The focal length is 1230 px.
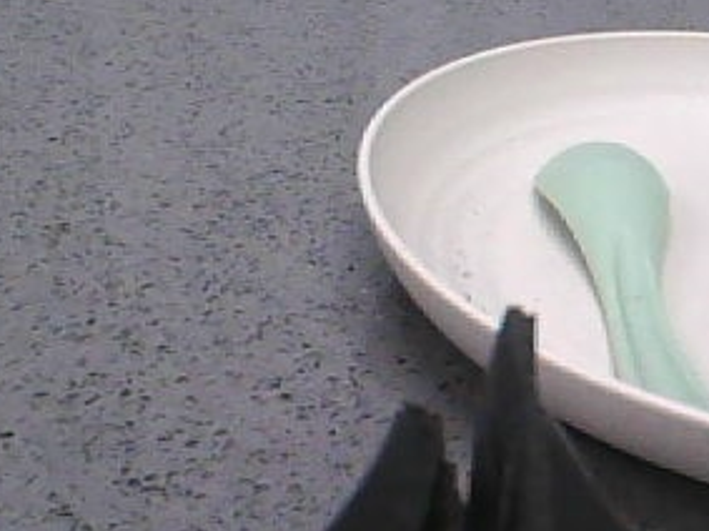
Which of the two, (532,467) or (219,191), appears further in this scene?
(219,191)

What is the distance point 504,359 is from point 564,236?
0.21 m

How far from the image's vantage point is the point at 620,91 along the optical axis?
1.262 ft

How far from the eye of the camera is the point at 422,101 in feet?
1.11

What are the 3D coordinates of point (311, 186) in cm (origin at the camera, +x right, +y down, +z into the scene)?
(-1.2, -2.3, 35.4)

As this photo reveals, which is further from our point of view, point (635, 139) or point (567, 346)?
point (635, 139)

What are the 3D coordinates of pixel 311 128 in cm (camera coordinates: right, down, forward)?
(-1.3, -4.3, 39.2)

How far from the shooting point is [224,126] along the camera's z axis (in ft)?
1.27

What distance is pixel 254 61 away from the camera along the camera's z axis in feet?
1.45

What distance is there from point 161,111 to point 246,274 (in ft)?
0.36

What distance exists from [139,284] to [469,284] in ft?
0.26

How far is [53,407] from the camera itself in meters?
0.26

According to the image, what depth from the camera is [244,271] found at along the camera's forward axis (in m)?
0.31

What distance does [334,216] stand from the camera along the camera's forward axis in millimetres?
339

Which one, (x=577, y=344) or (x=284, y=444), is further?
(x=577, y=344)

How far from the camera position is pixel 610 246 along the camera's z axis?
0.990 feet

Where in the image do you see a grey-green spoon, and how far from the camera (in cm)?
(625, 259), 29.7 cm

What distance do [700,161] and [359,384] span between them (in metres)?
0.15
